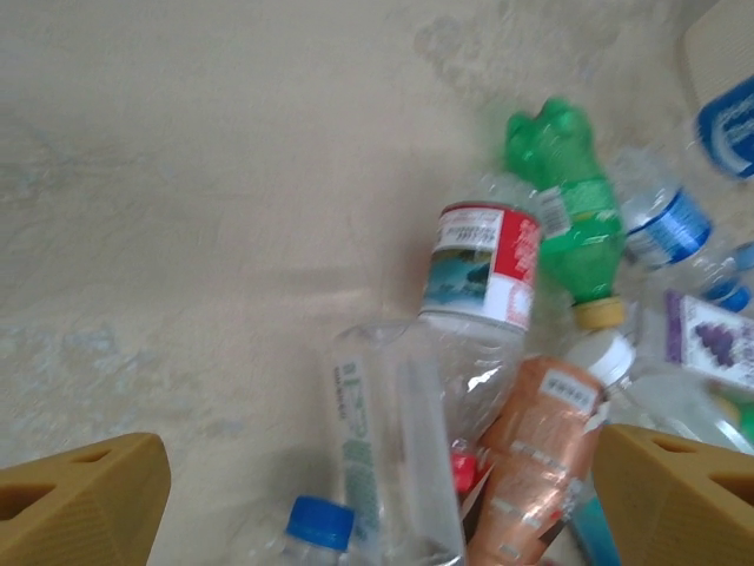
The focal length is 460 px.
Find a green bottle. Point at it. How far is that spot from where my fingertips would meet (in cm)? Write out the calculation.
Where the fingertips would meet: pixel (376, 447), depth: about 9.4 cm
Green bottle: pixel (548, 144), depth: about 30.9 cm
Ahead = object depth - fingertip depth = 30.9 - 9.4 = 21.5 cm
Right of the fingertips: about 11.8 cm
Down from the fingertips: about -12.6 cm
Straight-line distance = sqrt(ahead^2 + right^2 + down^2) = sqrt(21.5^2 + 11.8^2 + (-12.6)^2) = 27.6 cm
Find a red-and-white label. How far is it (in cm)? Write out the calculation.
Location: (485, 252)
Edges: (475, 314), (495, 205)
Size in the image = sqrt((495 - 475)^2 + (314 - 205)^2) = 111 px
True size: about 6.2 cm
Distance from the camera = focal length * true size / size in the image = 460 * 6.2 / 111 = 25.7 cm
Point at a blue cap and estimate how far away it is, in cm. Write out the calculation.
Location: (323, 524)
Edges: (291, 514), (350, 531)
Size in the image = sqrt((350 - 291)^2 + (531 - 514)^2) = 61 px
True size: about 2.9 cm
Distance from the camera = focal length * true size / size in the image = 460 * 2.9 / 61 = 21.9 cm
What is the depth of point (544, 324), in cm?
32.8
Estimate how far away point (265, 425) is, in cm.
24.8
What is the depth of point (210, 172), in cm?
27.6
